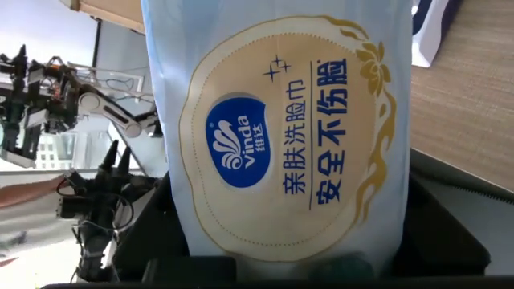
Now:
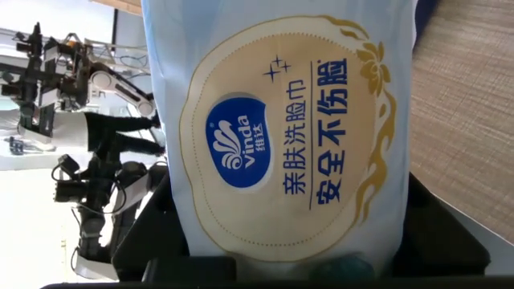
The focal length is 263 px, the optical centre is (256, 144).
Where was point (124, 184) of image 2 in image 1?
[130, 198]
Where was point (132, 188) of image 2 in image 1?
[138, 202]
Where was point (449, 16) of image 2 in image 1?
[466, 24]
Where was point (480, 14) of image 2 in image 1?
[493, 21]
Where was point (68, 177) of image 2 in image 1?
[74, 192]
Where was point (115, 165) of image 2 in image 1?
[122, 179]
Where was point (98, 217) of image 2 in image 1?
[102, 234]
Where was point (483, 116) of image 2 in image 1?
[505, 101]
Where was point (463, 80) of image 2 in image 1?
[484, 74]
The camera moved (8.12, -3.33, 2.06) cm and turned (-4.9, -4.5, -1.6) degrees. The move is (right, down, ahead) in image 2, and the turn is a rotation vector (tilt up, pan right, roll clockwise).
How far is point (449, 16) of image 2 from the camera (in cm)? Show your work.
In image 1: (466, 24)
Lens distortion: small
With the camera's turn undone = (466, 24) rotated by (4.9, 4.5, 1.6) degrees = (517, -7)
Disparity in x = 517 - 449 = 68 px
Pixels from centre = 517 - 256 = 261 px
Depth = (focal length * move right - pixels from centre * move ahead) / disparity = (263 * 8.12 - 261 * 2.06) / 68 = (2135.56 - 537.66) / 68 = 1597.9 / 68 = 23.5 cm
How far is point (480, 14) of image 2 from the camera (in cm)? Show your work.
In image 1: (493, 21)
Lens distortion: small
With the camera's turn undone = (493, 21) rotated by (4.9, 4.5, 1.6) degrees = (550, -11)
Disparity in x = 550 - 480 = 70 px
Pixels from centre = 550 - 256 = 294 px
Depth = (focal length * move right - pixels from centre * move ahead) / disparity = (263 * 8.12 - 294 * 2.06) / 70 = (2135.56 - 605.64) / 70 = 1529.92 / 70 = 21.9 cm
